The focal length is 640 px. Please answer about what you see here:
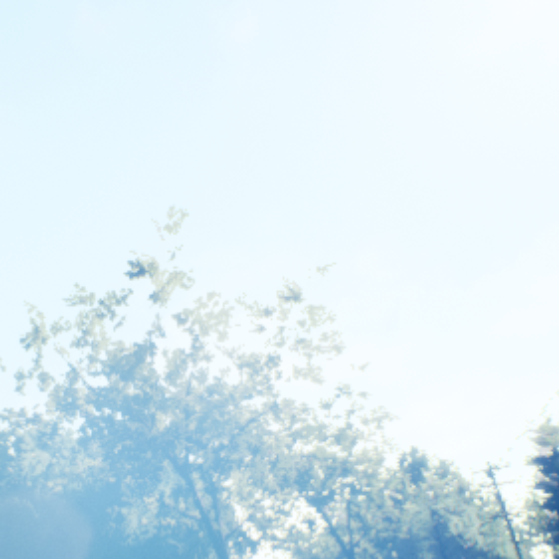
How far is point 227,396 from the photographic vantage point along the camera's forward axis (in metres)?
30.7

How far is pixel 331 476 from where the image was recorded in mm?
59106

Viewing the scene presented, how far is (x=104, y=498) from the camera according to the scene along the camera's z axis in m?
71.9

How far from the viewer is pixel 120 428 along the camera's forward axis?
31.4 m

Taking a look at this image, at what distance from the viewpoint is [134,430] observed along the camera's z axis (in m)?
31.9

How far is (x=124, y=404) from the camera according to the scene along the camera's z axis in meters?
29.9

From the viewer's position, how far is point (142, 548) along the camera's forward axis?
6921 centimetres

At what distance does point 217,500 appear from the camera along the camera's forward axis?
1304 inches
